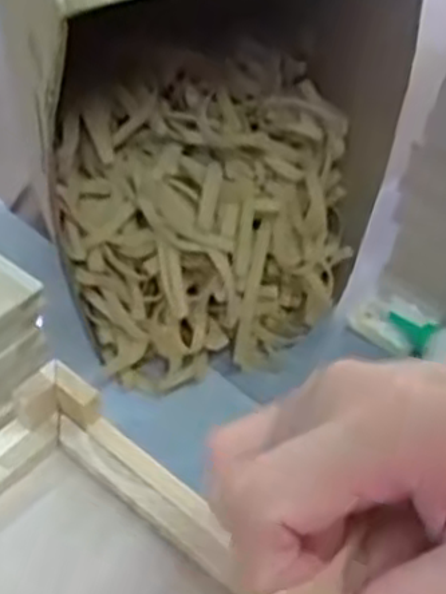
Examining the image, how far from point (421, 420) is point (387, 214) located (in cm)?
71.9

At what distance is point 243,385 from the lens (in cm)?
84.5

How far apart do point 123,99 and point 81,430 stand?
44.7 centimetres

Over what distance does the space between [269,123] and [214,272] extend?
14.2cm

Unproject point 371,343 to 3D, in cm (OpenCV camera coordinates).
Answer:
(14.7, 4.7, 89.6)

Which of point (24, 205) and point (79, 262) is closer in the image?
point (79, 262)

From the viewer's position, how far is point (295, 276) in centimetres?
81.0

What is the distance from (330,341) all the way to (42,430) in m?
0.542

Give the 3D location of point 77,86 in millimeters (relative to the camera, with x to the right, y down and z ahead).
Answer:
(-119, -170, 735)

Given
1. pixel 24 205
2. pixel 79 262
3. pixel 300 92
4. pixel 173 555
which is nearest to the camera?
pixel 173 555

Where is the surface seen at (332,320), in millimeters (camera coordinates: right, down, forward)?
(107, 24, 882)

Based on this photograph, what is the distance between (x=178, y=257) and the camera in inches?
30.04

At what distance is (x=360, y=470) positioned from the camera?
211mm

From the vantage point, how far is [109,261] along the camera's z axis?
0.754m

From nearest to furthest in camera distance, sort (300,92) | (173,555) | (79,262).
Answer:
1. (173,555)
2. (79,262)
3. (300,92)

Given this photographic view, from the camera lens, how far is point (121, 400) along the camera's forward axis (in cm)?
82.7

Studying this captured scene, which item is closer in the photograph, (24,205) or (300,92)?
(300,92)

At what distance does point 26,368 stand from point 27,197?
299 millimetres

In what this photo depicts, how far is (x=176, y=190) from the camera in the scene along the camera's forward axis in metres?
0.754

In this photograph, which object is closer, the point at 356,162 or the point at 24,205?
the point at 356,162

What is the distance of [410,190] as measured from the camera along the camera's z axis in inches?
34.61

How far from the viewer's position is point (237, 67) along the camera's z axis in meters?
0.792

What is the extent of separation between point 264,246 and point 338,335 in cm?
13.7
